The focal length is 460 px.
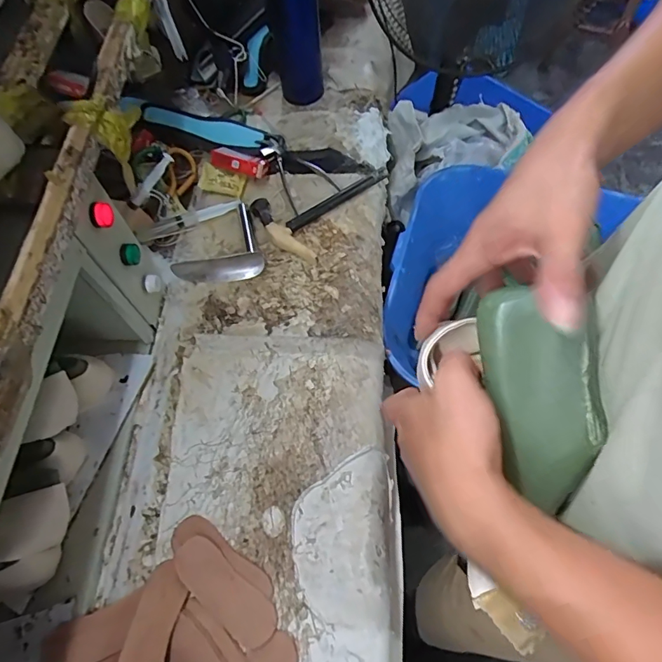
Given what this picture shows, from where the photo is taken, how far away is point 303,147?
0.82 meters

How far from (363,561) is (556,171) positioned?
18.43 inches

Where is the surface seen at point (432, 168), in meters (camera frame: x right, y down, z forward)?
(0.217, -0.345, 0.972)

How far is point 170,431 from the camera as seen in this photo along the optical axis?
2.022 ft

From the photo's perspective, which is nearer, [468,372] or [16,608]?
[468,372]

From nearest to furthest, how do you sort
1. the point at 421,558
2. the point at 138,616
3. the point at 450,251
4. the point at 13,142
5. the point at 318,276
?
the point at 13,142
the point at 138,616
the point at 318,276
the point at 450,251
the point at 421,558

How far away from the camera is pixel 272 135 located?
82.7 cm

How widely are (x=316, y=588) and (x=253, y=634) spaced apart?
82 millimetres

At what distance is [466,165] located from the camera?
0.95m

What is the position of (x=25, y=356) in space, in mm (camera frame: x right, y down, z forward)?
(-248, 21, 371)

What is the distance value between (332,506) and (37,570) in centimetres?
33.4

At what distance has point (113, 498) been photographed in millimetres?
582

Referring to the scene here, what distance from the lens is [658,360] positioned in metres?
0.24

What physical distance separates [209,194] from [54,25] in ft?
0.97

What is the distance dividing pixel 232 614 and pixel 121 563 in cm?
15.4

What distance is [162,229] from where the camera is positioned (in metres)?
0.71

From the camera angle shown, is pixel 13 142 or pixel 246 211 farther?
pixel 246 211

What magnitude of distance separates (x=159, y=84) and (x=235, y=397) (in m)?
0.61

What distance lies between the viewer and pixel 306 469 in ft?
1.92

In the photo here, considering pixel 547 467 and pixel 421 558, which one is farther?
pixel 421 558

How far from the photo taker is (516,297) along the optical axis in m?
0.30

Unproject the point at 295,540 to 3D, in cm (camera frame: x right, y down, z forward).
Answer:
(-4.3, 25.3, 55.2)

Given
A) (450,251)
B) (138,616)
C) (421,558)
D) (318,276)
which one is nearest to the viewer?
(138,616)
